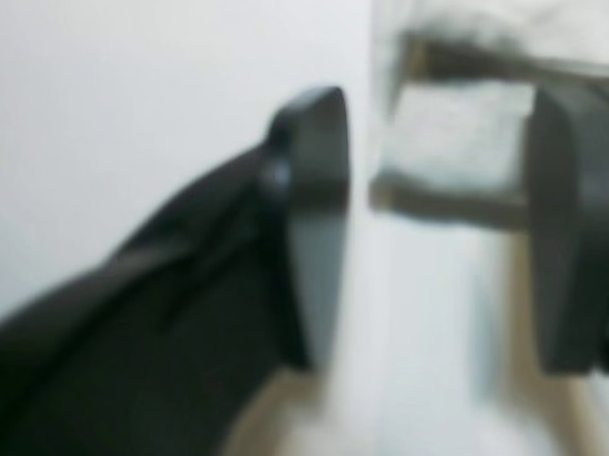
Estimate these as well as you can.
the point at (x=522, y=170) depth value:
11.6 centimetres.
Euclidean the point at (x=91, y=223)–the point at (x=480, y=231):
7.7 centimetres.
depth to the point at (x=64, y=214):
14.8 centimetres.
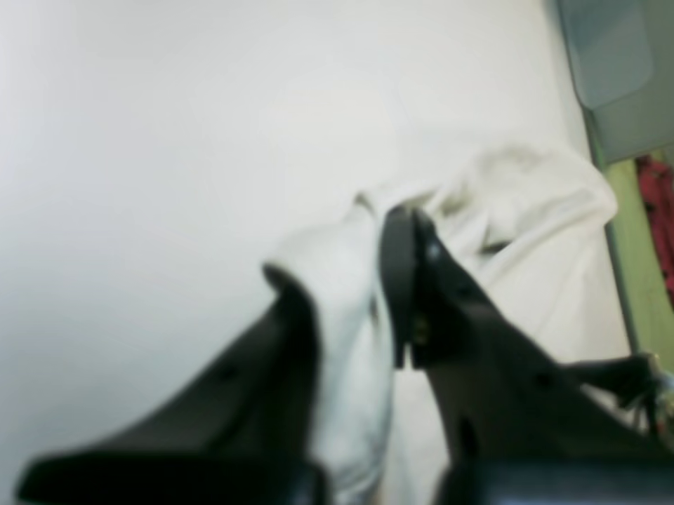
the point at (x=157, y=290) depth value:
14.8 centimetres.
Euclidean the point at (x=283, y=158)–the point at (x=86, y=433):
13.1 centimetres.
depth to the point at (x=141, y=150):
15.4 centimetres.
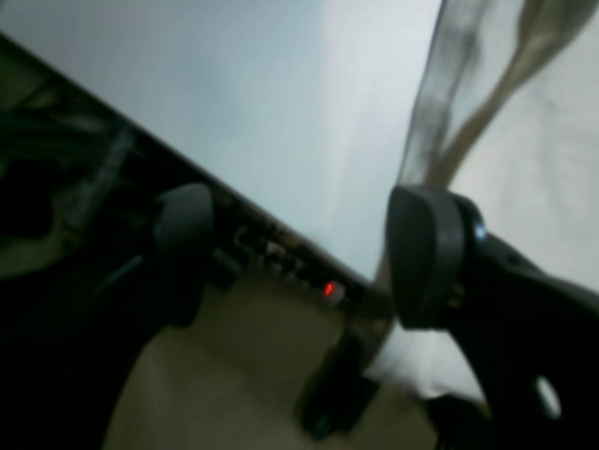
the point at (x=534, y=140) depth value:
16.3 centimetres.
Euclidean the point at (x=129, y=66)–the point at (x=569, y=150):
21.1 centimetres.
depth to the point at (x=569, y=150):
16.2 centimetres.
